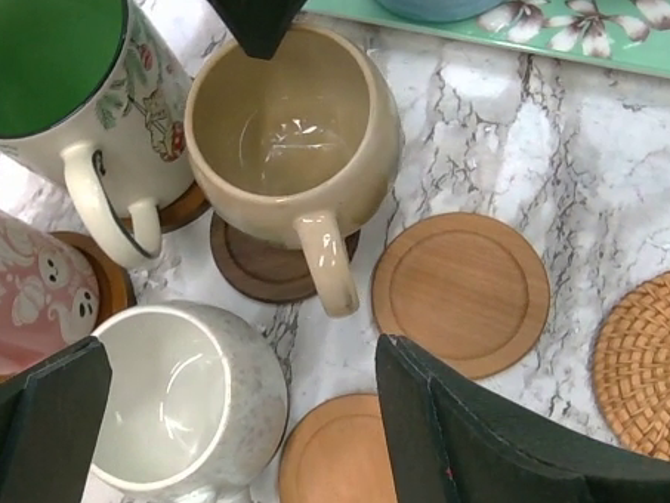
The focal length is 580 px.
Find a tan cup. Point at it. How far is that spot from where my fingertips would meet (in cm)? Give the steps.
Where the fingertips would meet: at (240, 349), depth ~ 14.9 cm
Tan cup: at (295, 136), depth ~ 30.0 cm
Ahead = object depth - fingertip depth = 30.0 - 14.9 = 15.1 cm
Right of the fingertips ~ 2.1 cm
Down from the fingertips ~ -9.1 cm
Total distance = sqrt(ahead**2 + right**2 + down**2) = sqrt(15.1**2 + 2.1**2 + (-9.1)**2) = 17.8 cm
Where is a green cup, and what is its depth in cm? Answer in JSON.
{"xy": [58, 70], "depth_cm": 33.9}
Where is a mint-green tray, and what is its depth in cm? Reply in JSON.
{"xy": [663, 18], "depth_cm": 31.2}
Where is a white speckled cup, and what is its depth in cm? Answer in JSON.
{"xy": [198, 403], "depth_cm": 32.2}
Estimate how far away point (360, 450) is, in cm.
29.9
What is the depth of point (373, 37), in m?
0.36
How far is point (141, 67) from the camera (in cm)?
27.1
